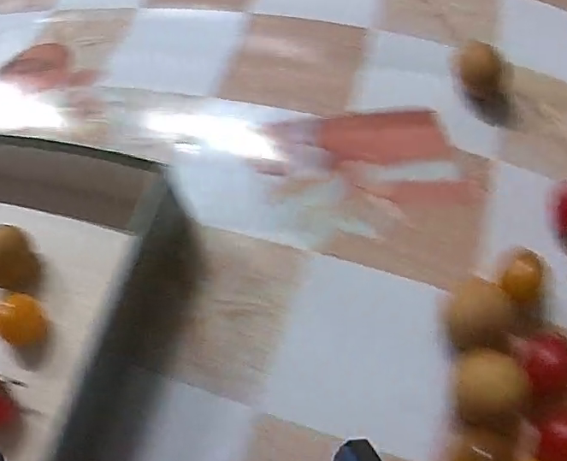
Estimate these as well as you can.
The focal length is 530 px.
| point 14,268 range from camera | 19.2 centimetres. |
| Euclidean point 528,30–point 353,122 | 12.2 centimetres. |
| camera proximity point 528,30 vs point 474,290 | Point 474,290. |
